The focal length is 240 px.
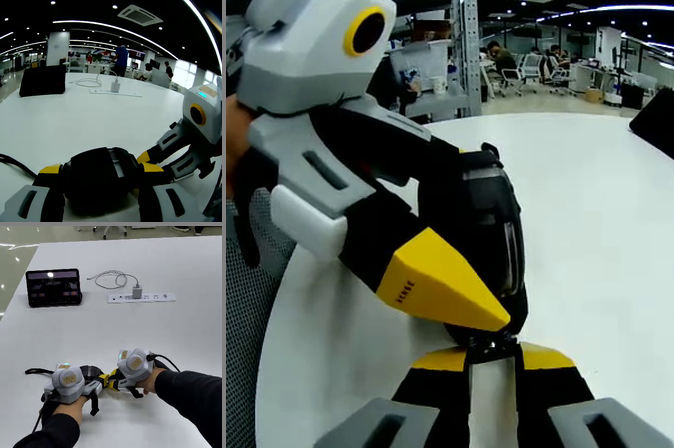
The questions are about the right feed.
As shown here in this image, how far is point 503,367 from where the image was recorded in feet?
0.359

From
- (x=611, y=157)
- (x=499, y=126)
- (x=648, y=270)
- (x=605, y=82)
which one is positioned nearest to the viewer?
(x=648, y=270)

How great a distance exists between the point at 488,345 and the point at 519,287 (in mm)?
39

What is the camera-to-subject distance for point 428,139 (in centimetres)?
15.0

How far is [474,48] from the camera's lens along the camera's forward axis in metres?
0.707

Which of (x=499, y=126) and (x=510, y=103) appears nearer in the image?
(x=499, y=126)

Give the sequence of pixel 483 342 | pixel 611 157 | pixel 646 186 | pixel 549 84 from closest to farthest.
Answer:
pixel 483 342 < pixel 646 186 < pixel 611 157 < pixel 549 84

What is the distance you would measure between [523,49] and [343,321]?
21.078 ft

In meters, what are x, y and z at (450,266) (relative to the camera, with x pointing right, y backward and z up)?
(0.000, -0.084, -0.015)

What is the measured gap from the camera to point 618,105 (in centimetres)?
332.3

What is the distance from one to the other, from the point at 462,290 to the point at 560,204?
0.542 feet

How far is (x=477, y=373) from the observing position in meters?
0.109

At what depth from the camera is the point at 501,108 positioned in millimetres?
3220

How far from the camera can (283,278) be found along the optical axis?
187 millimetres

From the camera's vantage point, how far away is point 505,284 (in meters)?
0.094

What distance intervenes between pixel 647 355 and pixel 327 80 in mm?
229

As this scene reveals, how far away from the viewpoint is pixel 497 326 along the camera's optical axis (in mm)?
87

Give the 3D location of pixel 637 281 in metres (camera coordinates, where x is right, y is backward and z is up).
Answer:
(0.133, -0.128, -0.041)

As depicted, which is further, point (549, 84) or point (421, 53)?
point (549, 84)

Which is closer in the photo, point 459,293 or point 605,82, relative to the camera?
point 459,293

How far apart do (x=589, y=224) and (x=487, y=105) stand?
375.3 centimetres

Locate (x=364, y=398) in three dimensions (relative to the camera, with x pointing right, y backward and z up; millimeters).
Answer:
(-54, -104, -98)

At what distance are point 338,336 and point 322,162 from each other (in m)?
0.116
